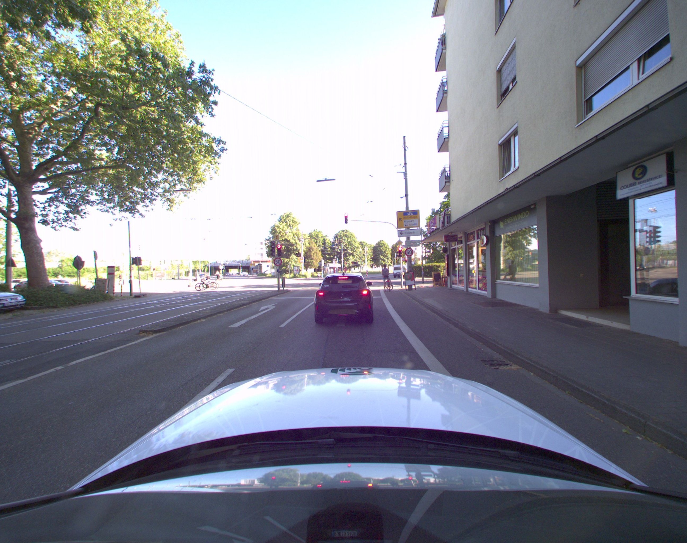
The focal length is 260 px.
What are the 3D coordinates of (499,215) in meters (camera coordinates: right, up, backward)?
(5.63, 2.02, -9.59)

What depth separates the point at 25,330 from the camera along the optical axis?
284 inches

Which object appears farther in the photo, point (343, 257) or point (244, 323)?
point (343, 257)

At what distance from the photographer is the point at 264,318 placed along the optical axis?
823 centimetres

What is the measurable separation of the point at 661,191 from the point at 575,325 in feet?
9.26

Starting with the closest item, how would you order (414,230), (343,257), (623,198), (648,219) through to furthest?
(648,219) < (623,198) < (414,230) < (343,257)

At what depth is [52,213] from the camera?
1758 cm

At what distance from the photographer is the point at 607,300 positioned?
711cm

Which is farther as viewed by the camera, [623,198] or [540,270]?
[540,270]

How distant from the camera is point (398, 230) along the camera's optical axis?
694 inches

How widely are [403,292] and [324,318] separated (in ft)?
31.9

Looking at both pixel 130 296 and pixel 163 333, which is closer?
pixel 163 333

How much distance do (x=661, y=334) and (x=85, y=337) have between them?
11.8m

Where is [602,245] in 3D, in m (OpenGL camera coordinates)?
(7.06, 0.66, -7.12)

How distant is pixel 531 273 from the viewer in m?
9.05

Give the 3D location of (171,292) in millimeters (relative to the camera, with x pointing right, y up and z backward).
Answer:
(-15360, -1951, -22357)

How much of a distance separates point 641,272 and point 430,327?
4.06 metres

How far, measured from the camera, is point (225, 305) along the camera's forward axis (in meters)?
10.7

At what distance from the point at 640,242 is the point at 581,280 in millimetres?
2509

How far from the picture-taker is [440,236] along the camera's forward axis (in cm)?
1555

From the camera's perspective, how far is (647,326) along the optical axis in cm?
464

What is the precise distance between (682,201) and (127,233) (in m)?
26.6

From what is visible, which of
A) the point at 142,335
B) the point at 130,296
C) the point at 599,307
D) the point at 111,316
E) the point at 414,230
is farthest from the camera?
the point at 130,296
